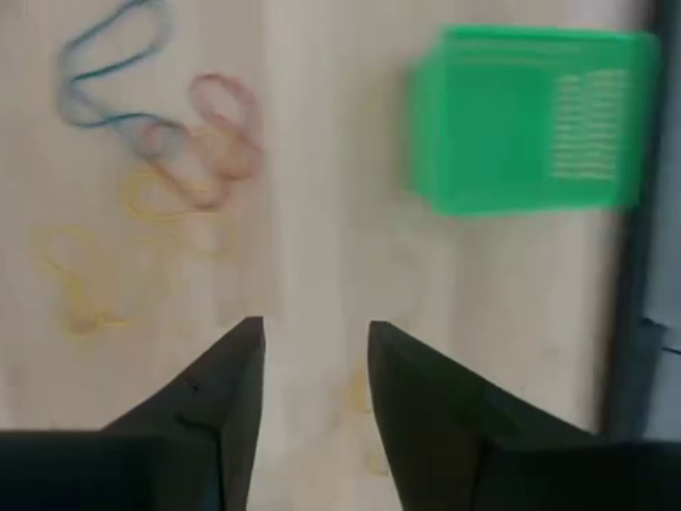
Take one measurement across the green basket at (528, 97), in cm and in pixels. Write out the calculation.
Real span ≈ 11.1 cm
Edge pixels: (532, 29), (532, 209)
Apparent span = 209 - 29 = 180 px
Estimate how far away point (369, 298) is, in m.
0.35
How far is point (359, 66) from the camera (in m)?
0.31
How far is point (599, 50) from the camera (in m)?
0.31
